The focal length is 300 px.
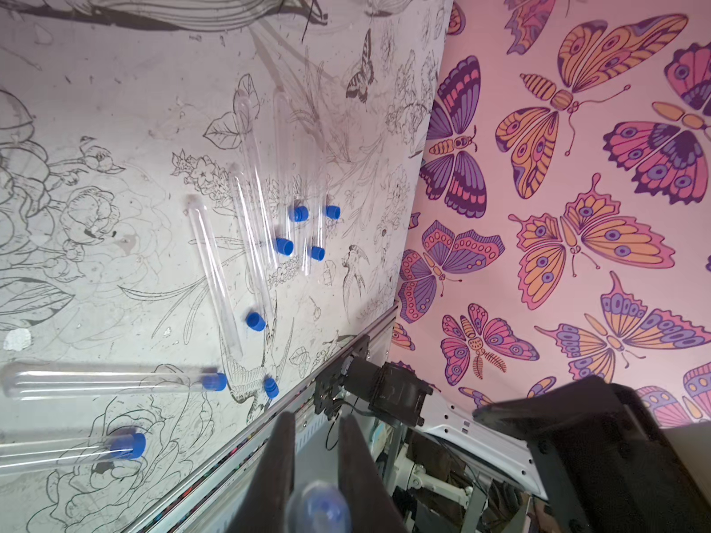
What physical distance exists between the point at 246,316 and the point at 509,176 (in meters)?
0.63

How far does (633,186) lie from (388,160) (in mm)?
452

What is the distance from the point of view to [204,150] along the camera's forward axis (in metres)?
0.21

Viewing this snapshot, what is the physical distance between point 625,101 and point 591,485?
65.5 cm

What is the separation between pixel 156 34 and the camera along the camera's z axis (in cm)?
16.5

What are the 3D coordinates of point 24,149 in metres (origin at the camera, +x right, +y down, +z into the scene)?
(-0.161, -0.053, 0.124)

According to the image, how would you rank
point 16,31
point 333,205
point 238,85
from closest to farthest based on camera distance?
point 16,31 < point 238,85 < point 333,205

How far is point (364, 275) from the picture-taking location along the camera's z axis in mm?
568

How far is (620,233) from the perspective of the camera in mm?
628

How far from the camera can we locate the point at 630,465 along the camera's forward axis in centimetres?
18.6

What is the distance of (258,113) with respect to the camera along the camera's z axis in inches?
9.89

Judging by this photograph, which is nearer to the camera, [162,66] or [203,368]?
[162,66]

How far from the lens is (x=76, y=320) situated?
0.16 meters

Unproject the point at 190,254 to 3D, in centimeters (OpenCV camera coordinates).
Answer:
(-13.1, -0.9, 22.2)

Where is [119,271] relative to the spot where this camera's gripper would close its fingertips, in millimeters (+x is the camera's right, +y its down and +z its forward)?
(-142, -46, 81)

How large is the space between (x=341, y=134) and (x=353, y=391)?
0.40m

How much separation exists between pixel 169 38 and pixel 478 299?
73.9cm

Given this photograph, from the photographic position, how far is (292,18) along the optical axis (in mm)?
260

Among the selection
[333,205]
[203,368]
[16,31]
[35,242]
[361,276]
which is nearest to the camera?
[16,31]

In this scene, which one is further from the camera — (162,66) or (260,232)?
(260,232)

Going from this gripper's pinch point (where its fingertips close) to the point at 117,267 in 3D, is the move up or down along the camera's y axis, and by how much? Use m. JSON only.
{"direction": "up", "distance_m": 0.048}

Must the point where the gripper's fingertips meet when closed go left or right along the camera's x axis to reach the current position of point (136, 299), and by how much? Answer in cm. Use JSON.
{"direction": "left", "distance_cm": 14.1}

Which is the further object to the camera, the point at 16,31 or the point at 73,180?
the point at 73,180

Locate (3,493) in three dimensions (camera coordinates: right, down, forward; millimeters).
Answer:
(-200, 122, 147)

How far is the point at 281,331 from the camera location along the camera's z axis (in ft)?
1.19

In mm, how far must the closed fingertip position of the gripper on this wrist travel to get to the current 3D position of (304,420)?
433

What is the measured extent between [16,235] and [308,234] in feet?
0.84
